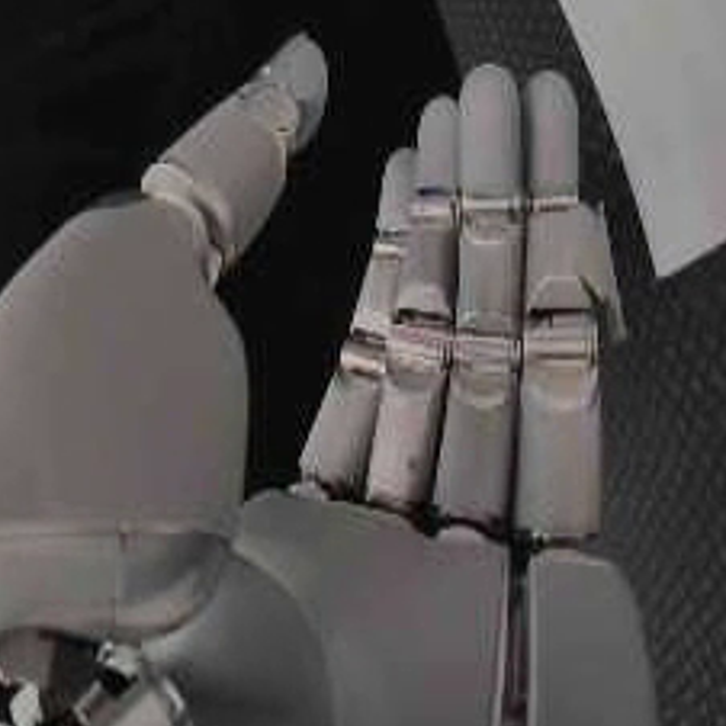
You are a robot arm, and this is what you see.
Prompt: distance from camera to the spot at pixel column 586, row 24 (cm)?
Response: 15 centimetres from the camera.

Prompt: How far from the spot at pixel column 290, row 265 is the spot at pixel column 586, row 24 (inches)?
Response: I get 22 inches.

